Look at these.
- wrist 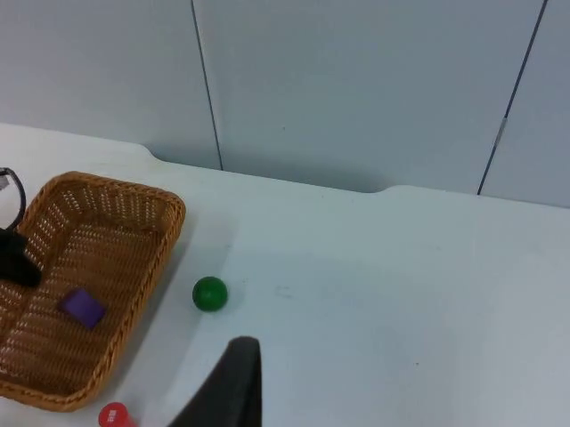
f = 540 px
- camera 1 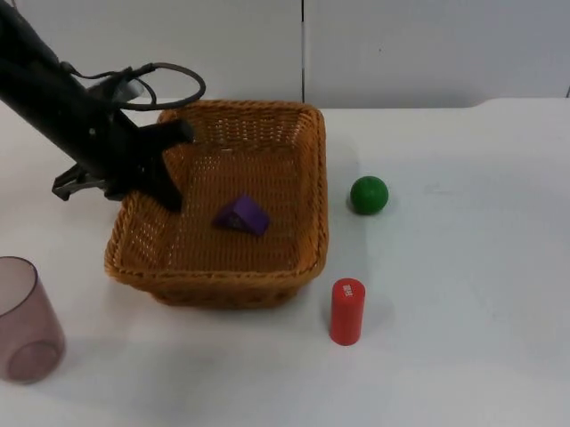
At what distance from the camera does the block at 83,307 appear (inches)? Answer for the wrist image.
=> 25.9 inches
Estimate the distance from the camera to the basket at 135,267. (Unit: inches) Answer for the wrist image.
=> 28.8 inches
